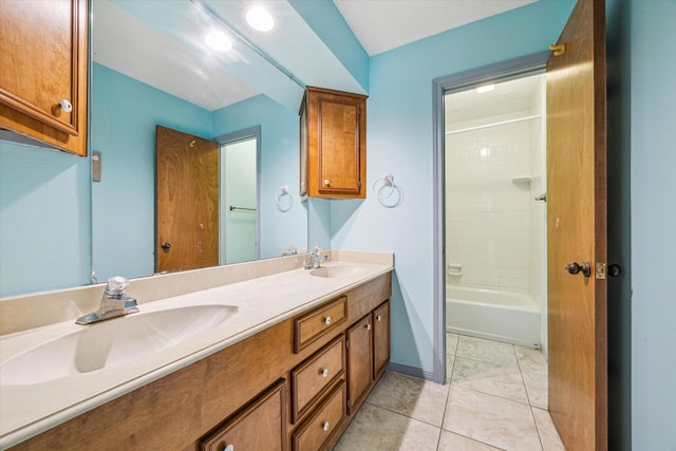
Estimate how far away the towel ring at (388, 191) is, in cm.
194.3
